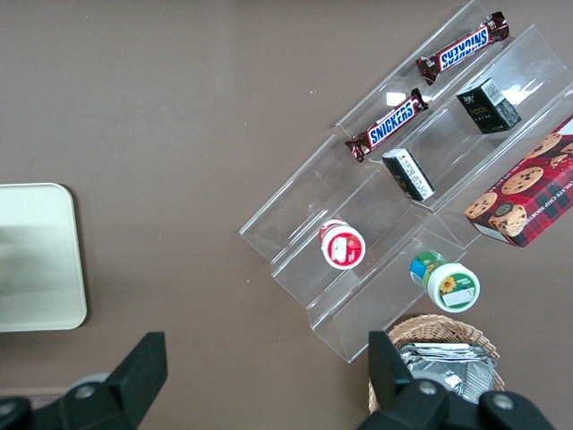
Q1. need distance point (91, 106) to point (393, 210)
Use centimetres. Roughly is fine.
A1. About 52 centimetres apart.

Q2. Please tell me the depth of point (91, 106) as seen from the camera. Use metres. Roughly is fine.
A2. Maybe 0.57 metres.

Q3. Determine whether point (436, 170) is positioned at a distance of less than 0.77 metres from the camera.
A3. yep

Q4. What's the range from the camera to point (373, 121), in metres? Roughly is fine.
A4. 0.58 metres or so.

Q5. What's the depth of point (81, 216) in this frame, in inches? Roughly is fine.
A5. I'd say 23 inches.

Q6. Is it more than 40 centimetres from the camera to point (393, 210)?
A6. yep

